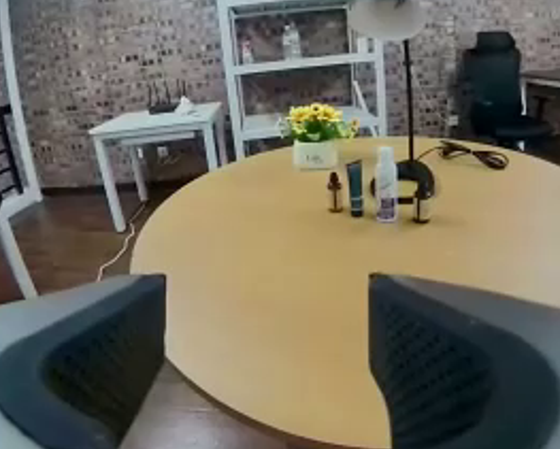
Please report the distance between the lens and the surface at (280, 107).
It's about 253.2 cm away.
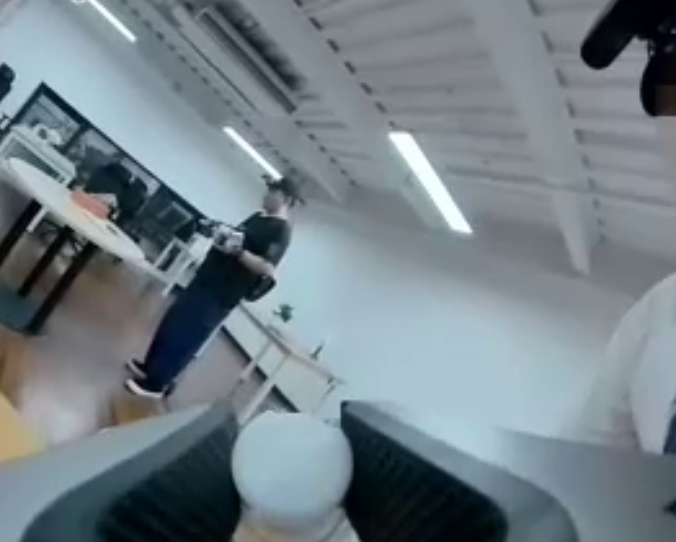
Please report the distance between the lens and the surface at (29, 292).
It's about 220.4 cm away.
